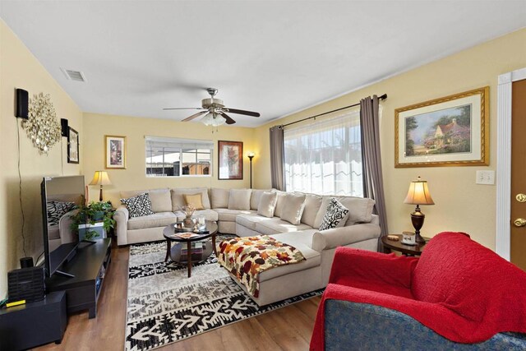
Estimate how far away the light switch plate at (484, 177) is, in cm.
223.9
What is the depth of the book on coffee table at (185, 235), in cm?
299.0
